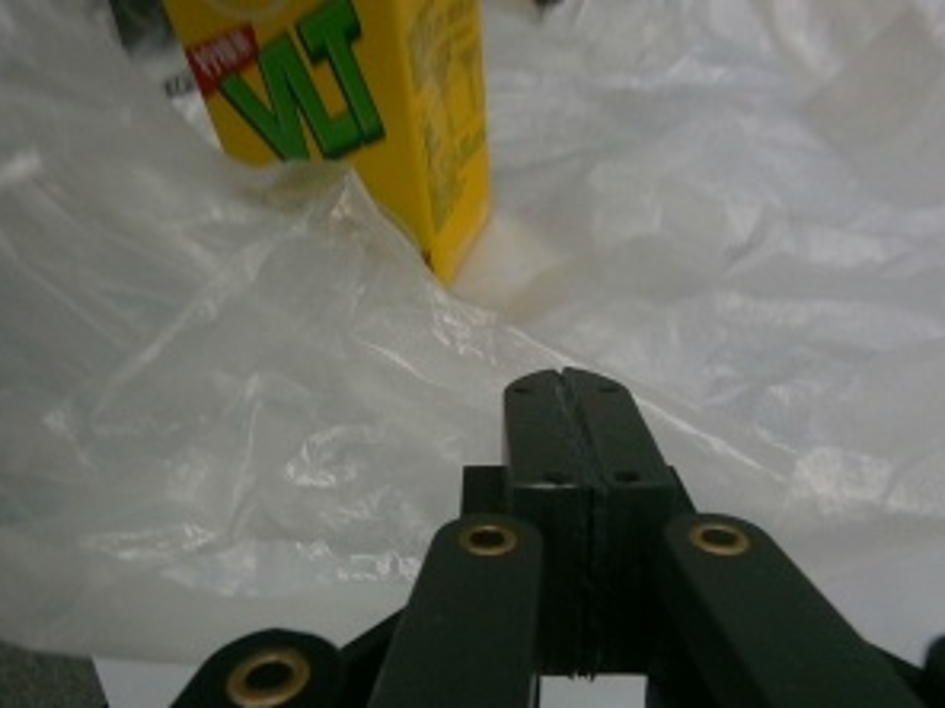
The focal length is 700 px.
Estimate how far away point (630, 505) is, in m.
0.078
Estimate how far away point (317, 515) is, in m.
0.156
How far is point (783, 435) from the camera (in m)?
0.163
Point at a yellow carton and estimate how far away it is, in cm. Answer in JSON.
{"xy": [333, 78], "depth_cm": 15.9}
